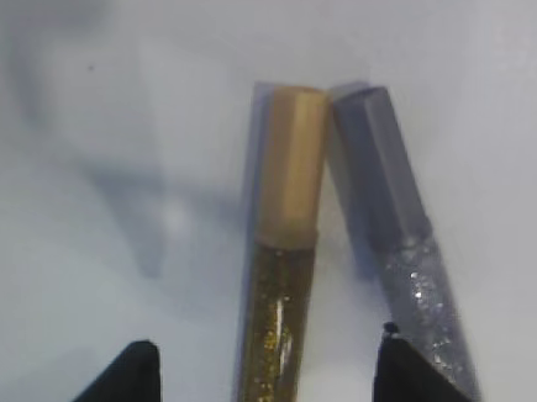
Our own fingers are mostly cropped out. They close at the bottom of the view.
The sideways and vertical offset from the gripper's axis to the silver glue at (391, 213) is 26 mm right and 30 mm up.
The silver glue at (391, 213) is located 43 mm from the end effector's fingertips.
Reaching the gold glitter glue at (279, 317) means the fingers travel 3 mm right, 7 mm up and 15 mm forward.
